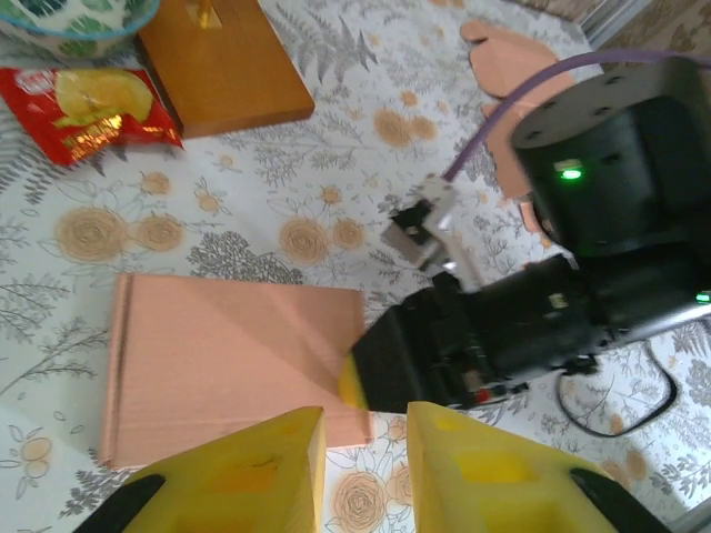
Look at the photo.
**Question:** ok so the patterned bowl seen at (67, 22) and the paper box seen at (222, 355), which one is further away from the camera in this shot
**Answer:** the patterned bowl

**Question:** Please tell me the depth of the red snack packet seen at (94, 110) as seen from the camera.
**Answer:** ~28.8 cm

**Question:** Taking 20 cm as the threshold, is pixel (356, 109) beyond it from the camera? True or false?
**Answer:** true

